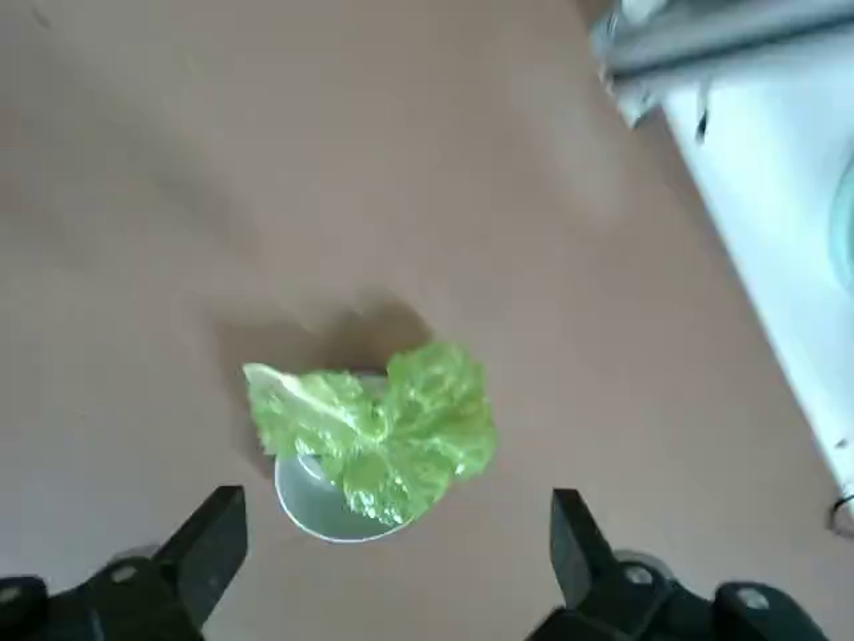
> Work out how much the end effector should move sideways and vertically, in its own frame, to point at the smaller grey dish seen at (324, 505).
6.8 centimetres to the left; 10.0 centimetres down
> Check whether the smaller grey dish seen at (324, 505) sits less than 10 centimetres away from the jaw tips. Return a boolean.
false
